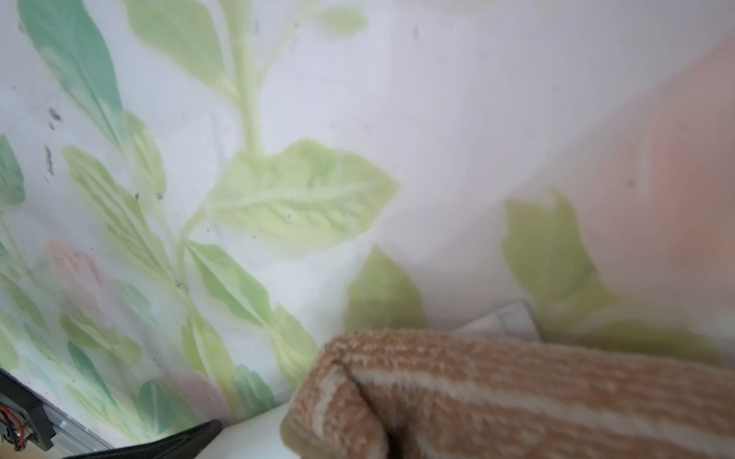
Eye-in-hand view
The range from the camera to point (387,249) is 89 mm.
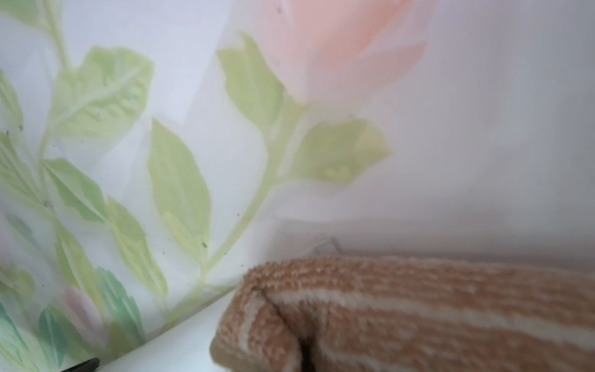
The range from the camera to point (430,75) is 64 mm.
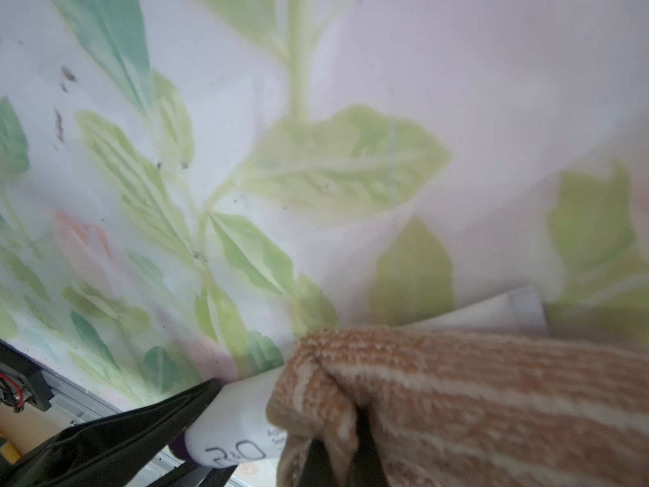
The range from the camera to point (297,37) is 67 mm.
